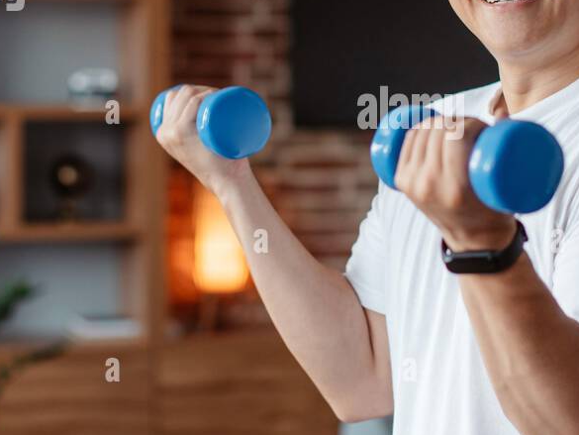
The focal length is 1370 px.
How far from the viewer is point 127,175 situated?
3.88 metres

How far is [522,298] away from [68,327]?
3.26 metres

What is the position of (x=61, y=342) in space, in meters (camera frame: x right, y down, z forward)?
(-0.59, 0.32, 3.66)

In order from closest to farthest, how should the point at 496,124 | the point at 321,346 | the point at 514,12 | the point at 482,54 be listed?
1. the point at 496,124
2. the point at 514,12
3. the point at 321,346
4. the point at 482,54

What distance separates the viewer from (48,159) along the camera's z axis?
3.85 metres

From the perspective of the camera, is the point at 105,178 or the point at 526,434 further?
the point at 105,178

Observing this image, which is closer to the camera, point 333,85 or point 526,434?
point 526,434

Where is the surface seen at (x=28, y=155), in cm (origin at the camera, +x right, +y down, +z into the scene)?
(-71, -17, 383)

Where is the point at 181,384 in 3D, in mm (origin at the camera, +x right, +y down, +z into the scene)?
(-282, 440, 3682)

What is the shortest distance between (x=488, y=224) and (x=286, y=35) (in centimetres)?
328

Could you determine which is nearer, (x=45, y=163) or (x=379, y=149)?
(x=379, y=149)

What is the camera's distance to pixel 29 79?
3819mm

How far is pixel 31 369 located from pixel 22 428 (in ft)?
0.50

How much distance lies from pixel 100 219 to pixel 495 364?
3.23 meters

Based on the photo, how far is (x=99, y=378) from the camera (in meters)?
3.64

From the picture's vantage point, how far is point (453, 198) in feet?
2.15

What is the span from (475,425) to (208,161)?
0.86ft

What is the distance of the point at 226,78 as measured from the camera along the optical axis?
3.89m

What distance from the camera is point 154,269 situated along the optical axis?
3683 millimetres

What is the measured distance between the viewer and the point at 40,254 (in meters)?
3.85

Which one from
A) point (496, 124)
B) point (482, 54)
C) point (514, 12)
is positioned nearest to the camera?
point (496, 124)

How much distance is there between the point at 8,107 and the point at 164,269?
58 cm

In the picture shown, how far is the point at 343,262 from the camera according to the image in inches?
155
